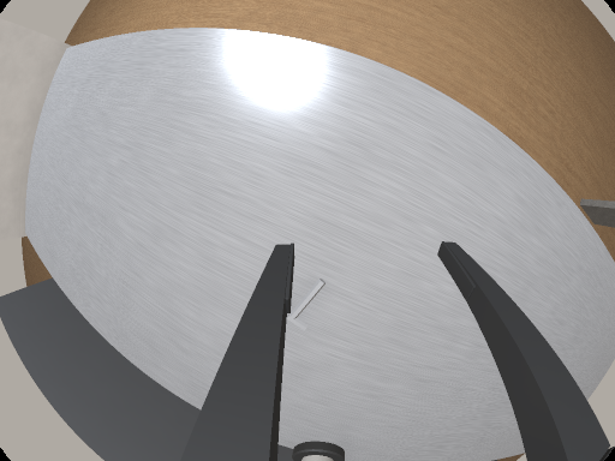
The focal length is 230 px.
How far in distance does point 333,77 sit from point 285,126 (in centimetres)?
7.2

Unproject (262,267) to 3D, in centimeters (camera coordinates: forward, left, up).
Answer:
(23.6, 4.6, -3.8)

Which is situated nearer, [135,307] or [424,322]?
[424,322]

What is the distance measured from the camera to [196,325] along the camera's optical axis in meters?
0.26

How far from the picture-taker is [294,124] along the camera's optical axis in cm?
21.2

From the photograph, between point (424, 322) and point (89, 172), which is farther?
point (89, 172)

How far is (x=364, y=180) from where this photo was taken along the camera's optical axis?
0.695ft

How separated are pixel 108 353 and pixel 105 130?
1.978 feet

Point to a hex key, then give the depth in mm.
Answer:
[305,304], 228 mm

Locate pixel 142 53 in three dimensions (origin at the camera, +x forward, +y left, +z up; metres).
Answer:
(0.218, 0.251, 0.269)

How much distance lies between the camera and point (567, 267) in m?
0.18

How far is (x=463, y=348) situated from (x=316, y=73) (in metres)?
0.36

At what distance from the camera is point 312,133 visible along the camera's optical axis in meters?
0.21

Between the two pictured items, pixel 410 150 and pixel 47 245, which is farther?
pixel 47 245

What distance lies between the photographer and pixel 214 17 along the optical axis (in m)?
1.02

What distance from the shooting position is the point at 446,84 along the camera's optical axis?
0.94m

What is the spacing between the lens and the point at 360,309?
23.0cm

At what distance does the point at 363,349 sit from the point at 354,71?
0.30 m
